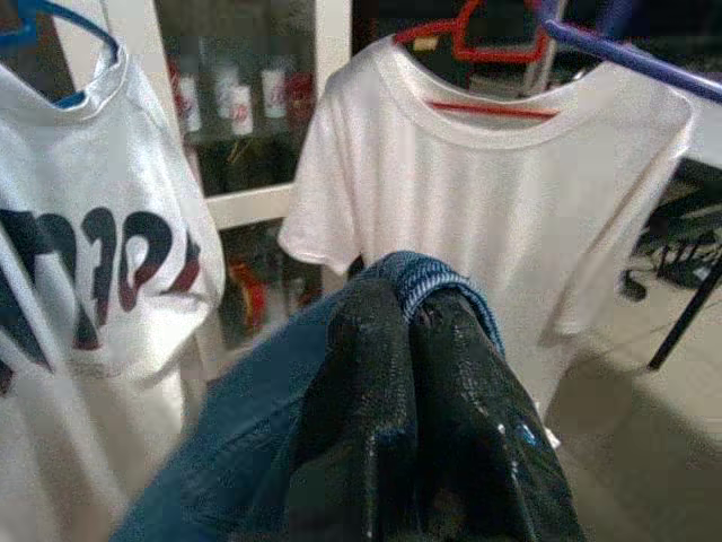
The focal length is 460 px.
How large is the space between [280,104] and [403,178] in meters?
0.42

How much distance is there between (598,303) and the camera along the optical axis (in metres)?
0.47

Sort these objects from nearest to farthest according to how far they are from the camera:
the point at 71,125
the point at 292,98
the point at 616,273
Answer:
1. the point at 71,125
2. the point at 616,273
3. the point at 292,98

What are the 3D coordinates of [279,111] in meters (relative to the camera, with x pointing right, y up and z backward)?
(-0.149, 0.286, -0.809)

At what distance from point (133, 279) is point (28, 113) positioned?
0.21 metres

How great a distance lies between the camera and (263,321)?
1026 mm

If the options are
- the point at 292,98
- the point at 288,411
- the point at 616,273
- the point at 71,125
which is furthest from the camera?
the point at 292,98

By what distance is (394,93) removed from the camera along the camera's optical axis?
44.1cm

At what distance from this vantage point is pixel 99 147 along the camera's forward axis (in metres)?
0.37

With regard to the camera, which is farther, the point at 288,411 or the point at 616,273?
the point at 616,273

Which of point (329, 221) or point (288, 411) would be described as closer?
point (288, 411)

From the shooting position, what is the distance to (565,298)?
476 millimetres

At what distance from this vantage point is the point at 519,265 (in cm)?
46.9

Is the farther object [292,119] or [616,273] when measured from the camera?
[292,119]

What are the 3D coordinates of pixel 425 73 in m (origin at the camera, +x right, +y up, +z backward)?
(0.059, 0.186, -0.427)

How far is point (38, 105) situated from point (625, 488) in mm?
1064

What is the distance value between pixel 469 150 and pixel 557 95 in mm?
90

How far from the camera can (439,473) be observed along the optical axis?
0.06 meters

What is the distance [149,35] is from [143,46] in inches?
0.63

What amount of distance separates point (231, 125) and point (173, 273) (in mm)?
379

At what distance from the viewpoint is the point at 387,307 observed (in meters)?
0.08

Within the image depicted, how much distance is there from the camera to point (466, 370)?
6.5 centimetres

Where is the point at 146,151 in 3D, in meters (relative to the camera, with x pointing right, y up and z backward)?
(-0.207, 0.115, -0.434)
